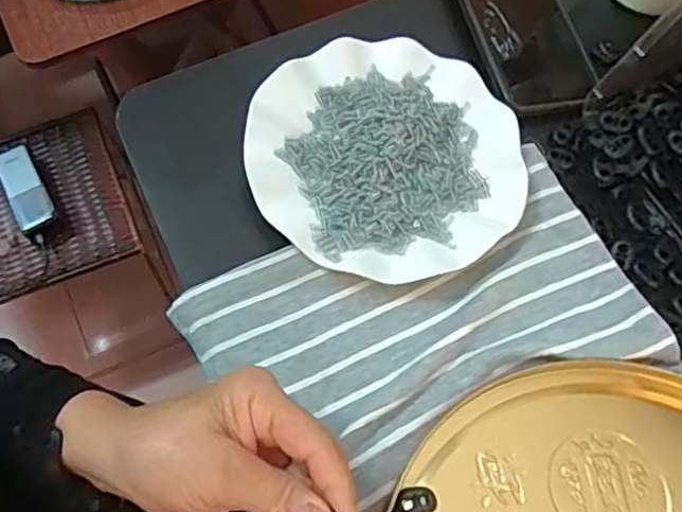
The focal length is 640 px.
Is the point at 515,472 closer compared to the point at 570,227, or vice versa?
the point at 515,472

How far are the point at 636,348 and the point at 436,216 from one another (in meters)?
0.138

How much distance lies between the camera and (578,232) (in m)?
0.451

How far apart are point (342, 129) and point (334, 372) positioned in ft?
0.545

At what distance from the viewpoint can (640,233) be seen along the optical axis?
45.8 centimetres

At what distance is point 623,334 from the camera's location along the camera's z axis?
0.421 m

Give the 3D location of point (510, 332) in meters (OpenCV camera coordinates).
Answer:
(0.103, 0.045, 0.424)

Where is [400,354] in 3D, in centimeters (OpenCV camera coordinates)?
(3.5, 5.9, 41.4)

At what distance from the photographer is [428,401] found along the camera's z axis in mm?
405

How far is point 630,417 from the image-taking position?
0.412 m

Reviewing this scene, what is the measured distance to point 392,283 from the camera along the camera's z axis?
1.346ft

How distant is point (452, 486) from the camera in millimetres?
389

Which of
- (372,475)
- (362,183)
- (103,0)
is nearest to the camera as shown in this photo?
(372,475)

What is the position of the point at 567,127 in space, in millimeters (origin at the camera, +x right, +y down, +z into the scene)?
(162, -96, 485)

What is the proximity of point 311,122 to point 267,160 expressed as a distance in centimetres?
5.0

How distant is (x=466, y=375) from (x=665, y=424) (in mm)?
114

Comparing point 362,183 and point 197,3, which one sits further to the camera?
point 197,3

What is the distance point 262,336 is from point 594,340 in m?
0.203

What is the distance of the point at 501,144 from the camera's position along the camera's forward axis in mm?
452

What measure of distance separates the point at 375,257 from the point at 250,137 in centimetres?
11.7

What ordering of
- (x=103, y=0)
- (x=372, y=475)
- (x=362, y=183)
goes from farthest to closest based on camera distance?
1. (x=103, y=0)
2. (x=362, y=183)
3. (x=372, y=475)

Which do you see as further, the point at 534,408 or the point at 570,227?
the point at 570,227

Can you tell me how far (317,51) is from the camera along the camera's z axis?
0.459m
